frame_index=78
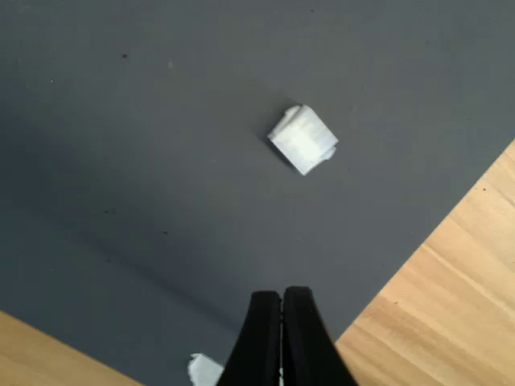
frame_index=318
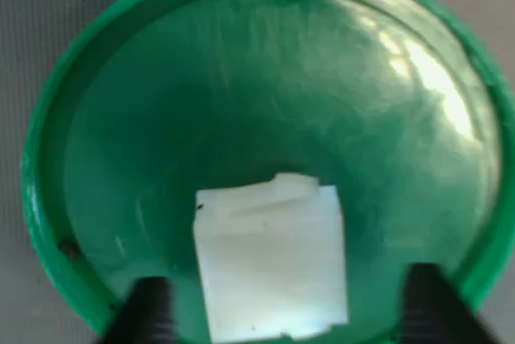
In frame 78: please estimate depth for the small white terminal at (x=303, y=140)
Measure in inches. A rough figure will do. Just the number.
9
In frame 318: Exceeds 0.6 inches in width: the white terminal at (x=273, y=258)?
yes
